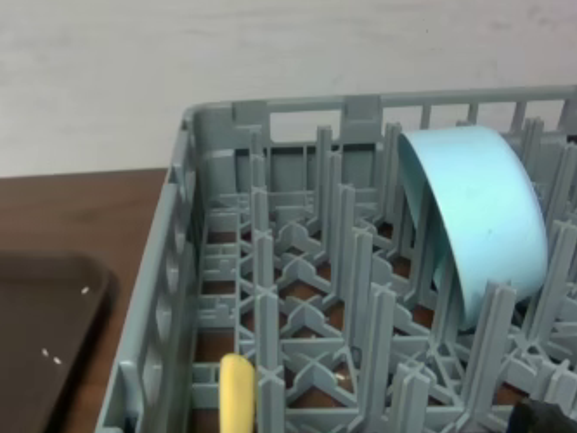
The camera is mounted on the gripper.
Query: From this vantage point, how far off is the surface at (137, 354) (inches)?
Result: 8.2
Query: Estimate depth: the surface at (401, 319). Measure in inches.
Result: 14.1
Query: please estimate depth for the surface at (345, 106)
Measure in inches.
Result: 19.2
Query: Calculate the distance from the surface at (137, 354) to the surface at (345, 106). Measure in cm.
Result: 33.3
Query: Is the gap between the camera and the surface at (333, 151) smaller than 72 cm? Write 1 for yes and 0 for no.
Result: 1
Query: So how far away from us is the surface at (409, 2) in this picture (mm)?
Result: 562
